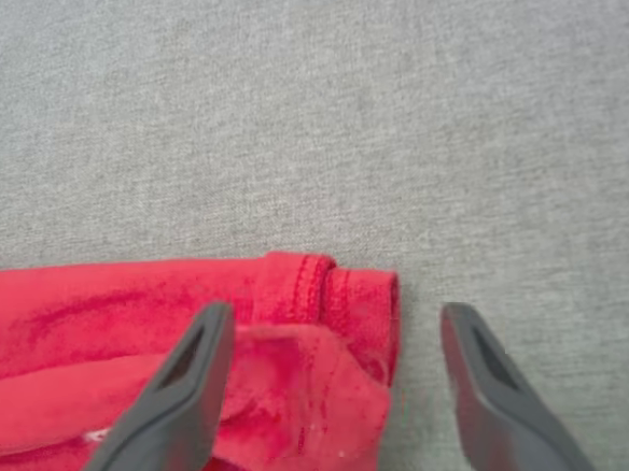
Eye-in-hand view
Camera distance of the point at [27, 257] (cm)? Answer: 19.7 cm
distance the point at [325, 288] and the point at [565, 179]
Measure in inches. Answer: 2.9 in
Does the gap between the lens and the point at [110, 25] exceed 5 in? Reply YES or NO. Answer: YES
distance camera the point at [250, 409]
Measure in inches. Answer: 5.0 in
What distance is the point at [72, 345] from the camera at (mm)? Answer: 161 mm
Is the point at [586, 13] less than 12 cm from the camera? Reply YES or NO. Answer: NO
